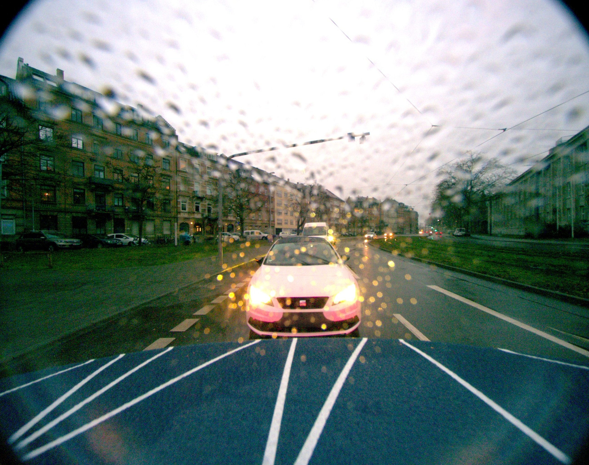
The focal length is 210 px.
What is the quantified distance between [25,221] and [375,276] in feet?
119

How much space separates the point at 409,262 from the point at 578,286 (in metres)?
5.37

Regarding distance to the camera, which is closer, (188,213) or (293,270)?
(293,270)

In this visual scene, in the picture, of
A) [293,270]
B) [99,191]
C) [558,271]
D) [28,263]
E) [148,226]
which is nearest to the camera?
[293,270]

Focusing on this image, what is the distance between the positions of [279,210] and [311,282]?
188ft

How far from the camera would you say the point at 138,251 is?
54.5ft

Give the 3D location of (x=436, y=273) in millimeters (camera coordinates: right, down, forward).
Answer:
(5217, 1448, 7650)

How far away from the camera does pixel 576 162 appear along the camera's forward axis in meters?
25.6

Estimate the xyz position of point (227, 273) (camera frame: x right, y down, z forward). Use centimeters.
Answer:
(-308, 172, 929)

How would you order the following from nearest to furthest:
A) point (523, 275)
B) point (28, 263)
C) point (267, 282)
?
point (267, 282), point (523, 275), point (28, 263)

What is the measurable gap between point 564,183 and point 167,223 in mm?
59167

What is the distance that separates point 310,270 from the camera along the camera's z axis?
12.3 ft

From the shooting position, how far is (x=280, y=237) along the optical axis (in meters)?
39.0

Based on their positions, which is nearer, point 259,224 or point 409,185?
point 409,185

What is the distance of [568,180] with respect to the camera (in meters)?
27.5

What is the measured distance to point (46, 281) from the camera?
6.87 meters

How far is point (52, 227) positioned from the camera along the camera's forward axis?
24.5 metres

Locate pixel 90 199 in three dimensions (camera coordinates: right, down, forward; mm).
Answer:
(-26880, -4640, 27035)

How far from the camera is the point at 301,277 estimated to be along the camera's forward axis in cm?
349

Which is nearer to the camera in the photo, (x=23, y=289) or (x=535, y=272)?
(x=23, y=289)

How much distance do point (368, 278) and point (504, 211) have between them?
72238 mm

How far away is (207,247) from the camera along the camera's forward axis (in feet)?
68.7

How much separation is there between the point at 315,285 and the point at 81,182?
121 ft
